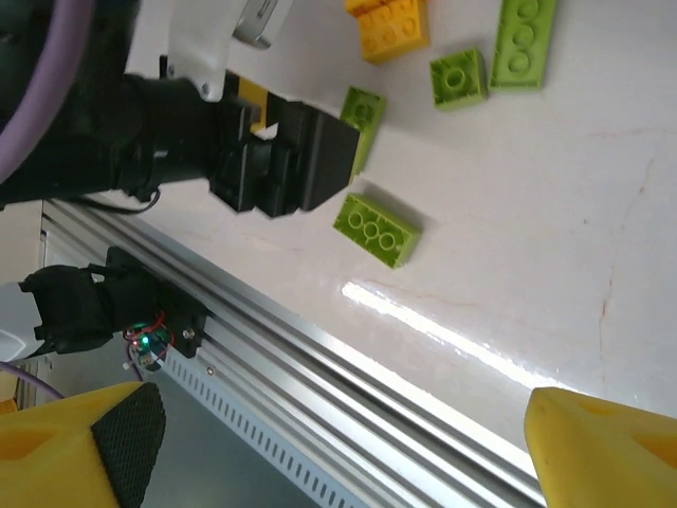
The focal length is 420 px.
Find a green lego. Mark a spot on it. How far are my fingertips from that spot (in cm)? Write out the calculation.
Where the fingertips would meet: at (342, 402), depth ≈ 9.4 cm
Green lego: at (525, 25), depth ≈ 25.7 cm
Forward = object depth − fingertip depth = 25.7 − 9.4 = 16.3 cm
Right of the fingertips ≈ 11.7 cm
Down from the fingertips ≈ -17.6 cm
Distance = √(forward² + right² + down²) = √(16.3² + 11.7² + (-17.6)²) = 26.7 cm
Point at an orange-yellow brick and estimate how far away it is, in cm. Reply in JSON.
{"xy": [394, 29], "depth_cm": 29.6}
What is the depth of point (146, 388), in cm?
8.8
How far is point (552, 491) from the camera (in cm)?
8.3
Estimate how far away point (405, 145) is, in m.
0.321
